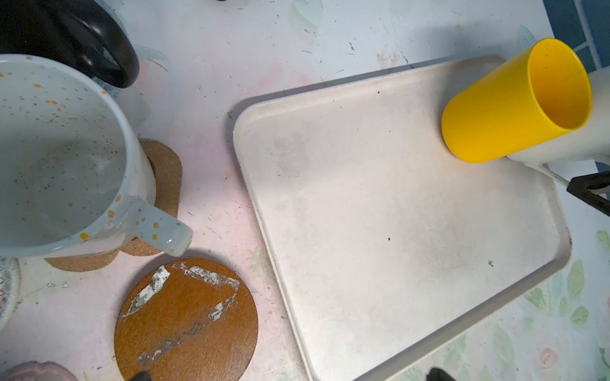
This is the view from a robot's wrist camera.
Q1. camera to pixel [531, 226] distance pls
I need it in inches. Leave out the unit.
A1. 14.9

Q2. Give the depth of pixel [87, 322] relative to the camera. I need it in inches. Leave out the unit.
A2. 7.6

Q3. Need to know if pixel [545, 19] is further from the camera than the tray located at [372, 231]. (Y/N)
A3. Y

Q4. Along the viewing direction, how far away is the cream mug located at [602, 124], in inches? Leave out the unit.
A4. 11.0

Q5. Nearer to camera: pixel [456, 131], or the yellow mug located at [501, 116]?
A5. yellow mug located at [501, 116]

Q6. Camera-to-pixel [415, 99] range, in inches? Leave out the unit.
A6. 13.6

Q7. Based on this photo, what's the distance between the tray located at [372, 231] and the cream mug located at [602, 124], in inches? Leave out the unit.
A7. 8.8

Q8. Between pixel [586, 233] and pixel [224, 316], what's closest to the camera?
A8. pixel [224, 316]

